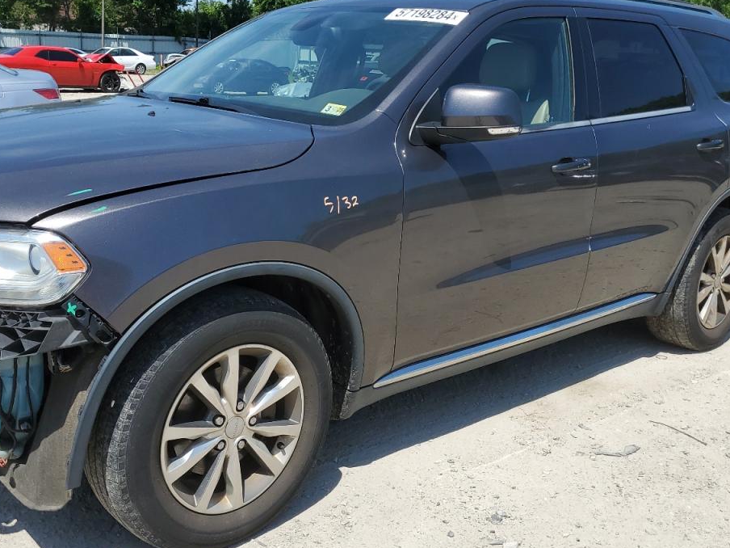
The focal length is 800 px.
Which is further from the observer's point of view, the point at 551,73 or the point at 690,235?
the point at 690,235

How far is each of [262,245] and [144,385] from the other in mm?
560

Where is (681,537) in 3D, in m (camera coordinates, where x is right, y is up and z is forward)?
(1.16, -0.96, 3.09)

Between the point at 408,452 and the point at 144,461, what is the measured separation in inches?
56.8

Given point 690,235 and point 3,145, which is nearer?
point 3,145

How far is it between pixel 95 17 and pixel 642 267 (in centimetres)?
6256

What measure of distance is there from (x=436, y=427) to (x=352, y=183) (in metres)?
1.50

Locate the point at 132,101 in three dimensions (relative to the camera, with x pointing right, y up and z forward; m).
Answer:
(-1.03, 0.76, 3.46)

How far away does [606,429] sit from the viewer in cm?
392

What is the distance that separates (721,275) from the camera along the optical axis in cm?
489

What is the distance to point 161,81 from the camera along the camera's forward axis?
3842 mm

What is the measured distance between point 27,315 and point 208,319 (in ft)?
1.77

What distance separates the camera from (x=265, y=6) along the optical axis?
50.3 metres

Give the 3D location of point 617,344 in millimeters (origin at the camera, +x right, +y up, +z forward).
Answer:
(1549, -431, 5086)

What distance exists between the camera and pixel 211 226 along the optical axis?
2.40 metres

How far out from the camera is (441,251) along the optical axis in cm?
311

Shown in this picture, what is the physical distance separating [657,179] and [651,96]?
16.9 inches

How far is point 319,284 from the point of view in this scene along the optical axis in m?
2.74

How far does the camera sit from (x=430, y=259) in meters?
3.08

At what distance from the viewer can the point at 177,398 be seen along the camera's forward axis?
96.4 inches

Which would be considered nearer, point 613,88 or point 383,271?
point 383,271

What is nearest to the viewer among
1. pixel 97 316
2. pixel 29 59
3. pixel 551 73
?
pixel 97 316

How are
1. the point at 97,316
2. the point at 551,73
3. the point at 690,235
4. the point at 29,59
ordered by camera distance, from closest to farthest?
the point at 97,316 < the point at 551,73 < the point at 690,235 < the point at 29,59
